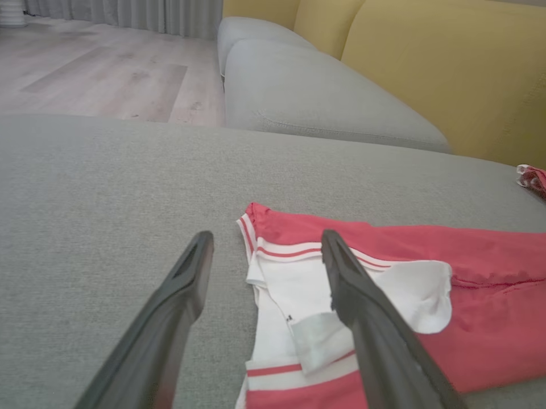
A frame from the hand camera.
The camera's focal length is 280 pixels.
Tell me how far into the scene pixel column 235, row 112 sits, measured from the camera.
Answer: It's about 81 cm away.
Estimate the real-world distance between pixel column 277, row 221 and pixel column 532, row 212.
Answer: Around 40 cm, point to point.
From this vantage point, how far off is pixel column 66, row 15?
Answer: 293 cm or so.
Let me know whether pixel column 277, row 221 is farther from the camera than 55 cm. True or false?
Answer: False.
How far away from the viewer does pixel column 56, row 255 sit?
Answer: Somewhere near 20 cm.
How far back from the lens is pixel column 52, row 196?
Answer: 24 cm, roughly.
